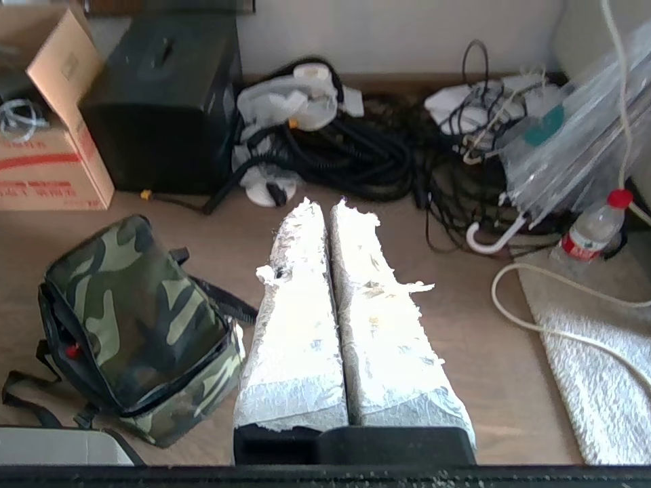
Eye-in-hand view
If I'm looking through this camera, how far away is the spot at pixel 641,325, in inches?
33.7
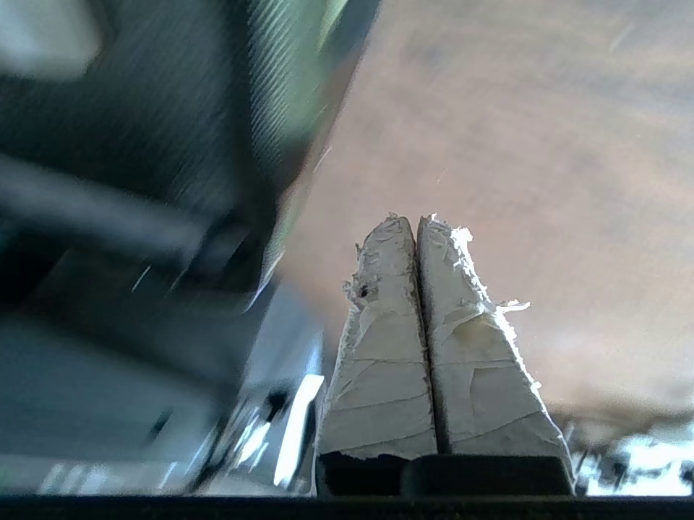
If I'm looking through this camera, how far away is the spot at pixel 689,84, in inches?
8.9
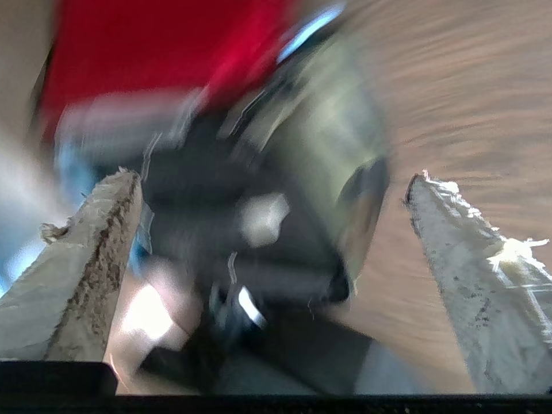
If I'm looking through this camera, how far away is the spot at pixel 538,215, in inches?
14.9
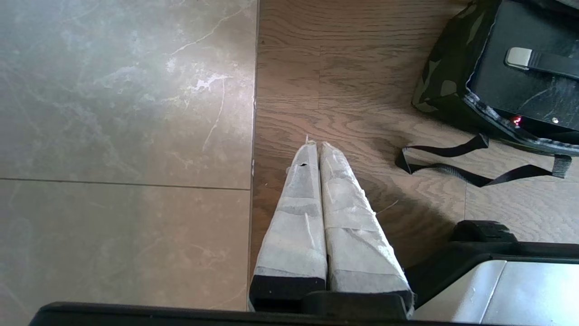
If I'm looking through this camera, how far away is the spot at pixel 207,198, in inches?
23.6
